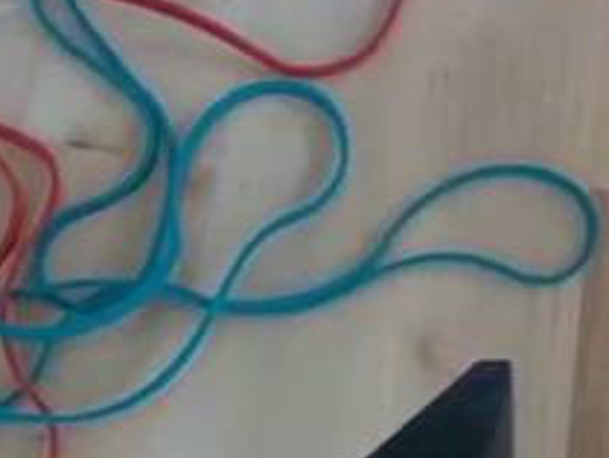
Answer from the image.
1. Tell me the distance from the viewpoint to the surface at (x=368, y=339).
around 21.6 cm
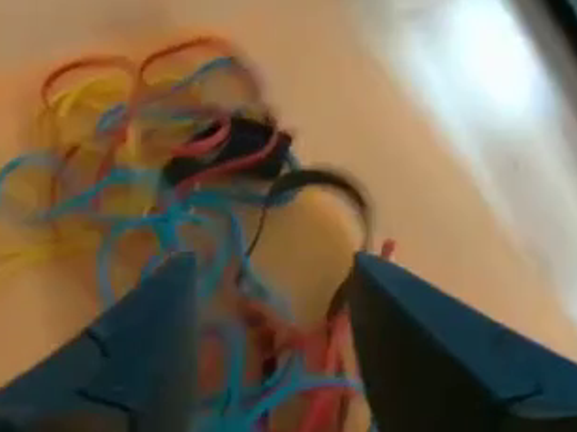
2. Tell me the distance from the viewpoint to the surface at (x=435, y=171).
around 30.0 cm
